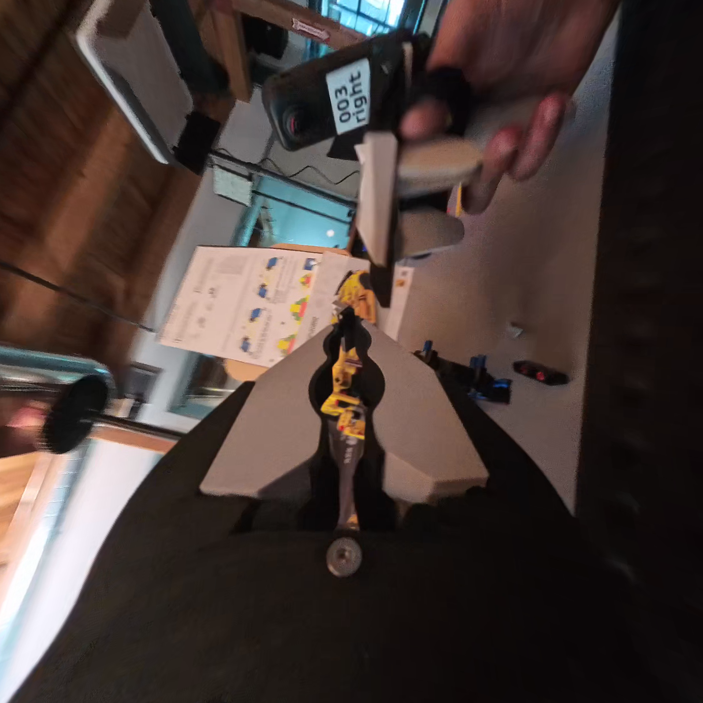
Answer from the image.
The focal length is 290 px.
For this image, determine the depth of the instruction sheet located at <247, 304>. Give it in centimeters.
Maybe 68.9 centimeters.
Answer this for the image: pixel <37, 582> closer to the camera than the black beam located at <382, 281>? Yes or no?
no
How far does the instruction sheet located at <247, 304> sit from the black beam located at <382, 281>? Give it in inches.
Looks like 22.8 inches.
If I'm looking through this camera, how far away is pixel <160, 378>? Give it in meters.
The depth is 3.762 meters.
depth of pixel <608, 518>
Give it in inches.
It's about 4.3 inches away.
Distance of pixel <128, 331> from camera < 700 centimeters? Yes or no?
yes
